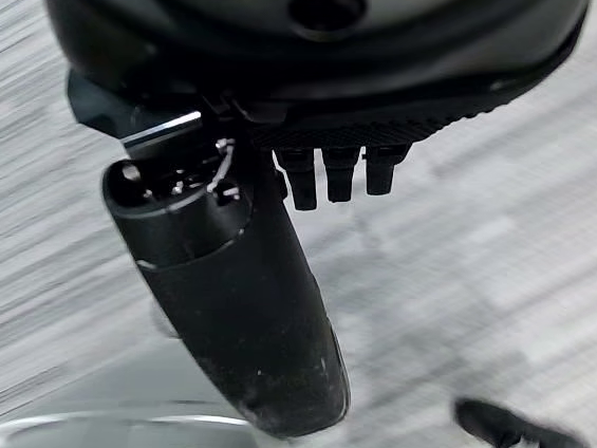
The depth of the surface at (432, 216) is 24 inches.
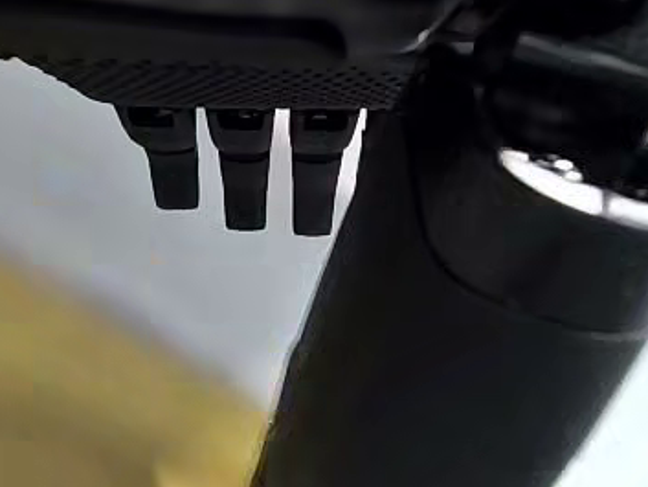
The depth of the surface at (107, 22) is 2 inches.
